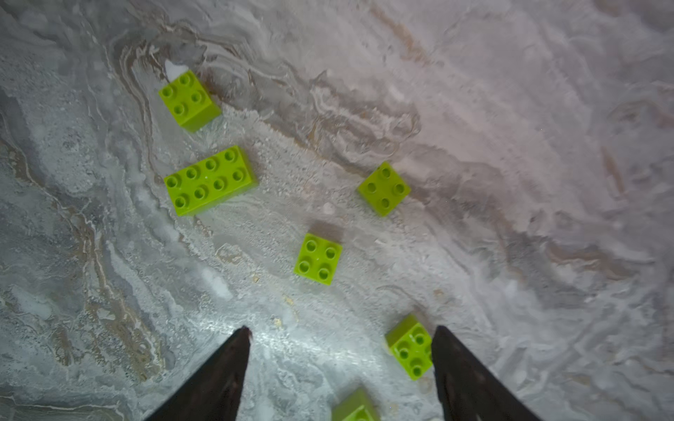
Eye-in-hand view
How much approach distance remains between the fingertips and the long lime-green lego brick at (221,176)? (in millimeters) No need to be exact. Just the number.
117
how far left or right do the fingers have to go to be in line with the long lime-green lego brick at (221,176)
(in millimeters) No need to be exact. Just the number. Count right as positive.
-95
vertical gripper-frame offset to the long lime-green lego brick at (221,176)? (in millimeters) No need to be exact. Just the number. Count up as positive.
+23
